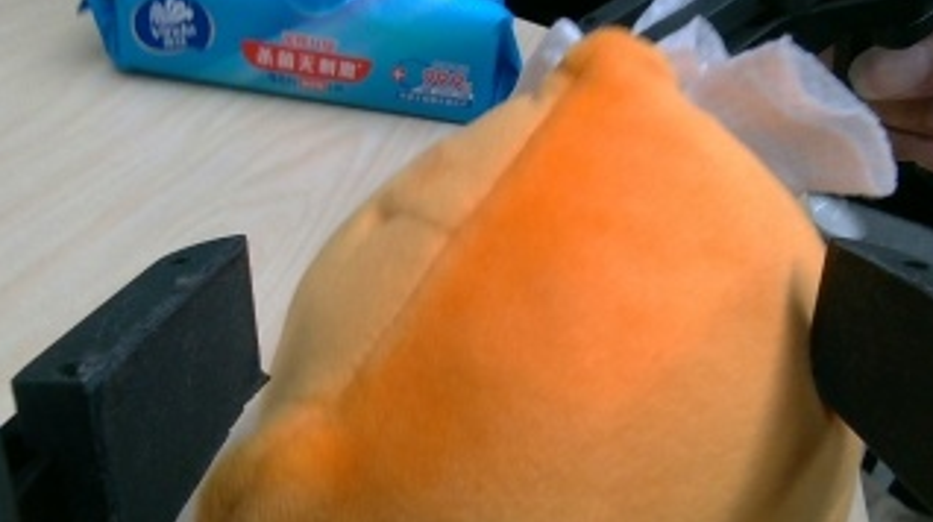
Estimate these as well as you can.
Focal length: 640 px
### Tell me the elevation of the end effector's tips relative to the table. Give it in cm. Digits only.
10.0

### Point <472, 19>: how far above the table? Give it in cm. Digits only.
5.7

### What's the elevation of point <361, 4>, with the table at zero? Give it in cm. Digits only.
5.6

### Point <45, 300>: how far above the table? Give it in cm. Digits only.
0.0

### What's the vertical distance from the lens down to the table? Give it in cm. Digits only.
17.5

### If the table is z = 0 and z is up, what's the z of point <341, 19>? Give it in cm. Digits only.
4.8

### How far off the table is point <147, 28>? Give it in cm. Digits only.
2.9

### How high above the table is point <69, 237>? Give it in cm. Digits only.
0.0

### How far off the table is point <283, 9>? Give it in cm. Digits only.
4.8

